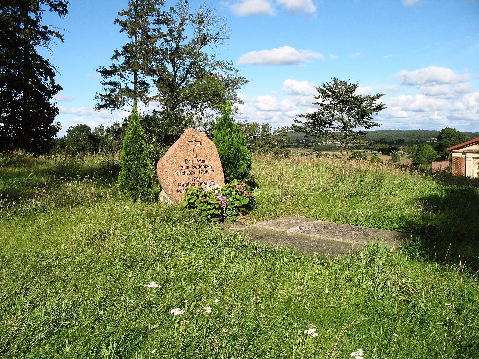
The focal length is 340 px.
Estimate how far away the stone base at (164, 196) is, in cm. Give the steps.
Edges: (161, 189), (172, 203)
Physical size: about 33.8 cm
Size in the image = sqrt((172 - 161)^2 + (203 - 189)^2) = 18 px
Depth = focal length * physical size / size in the image = 340 * 33.8 / 18 = 638.4 cm
